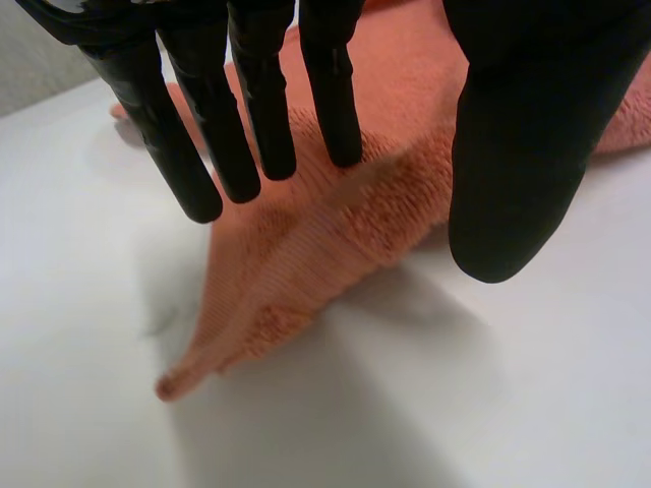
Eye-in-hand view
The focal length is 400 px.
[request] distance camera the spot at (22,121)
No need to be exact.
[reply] 50 cm
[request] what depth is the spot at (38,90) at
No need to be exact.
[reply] 56 cm
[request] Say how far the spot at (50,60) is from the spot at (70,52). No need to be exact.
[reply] 3 cm
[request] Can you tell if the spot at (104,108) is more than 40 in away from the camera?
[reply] Nope
